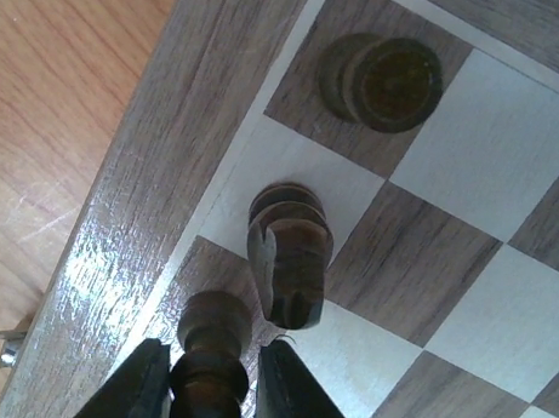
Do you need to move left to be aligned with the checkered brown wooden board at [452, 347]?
nope
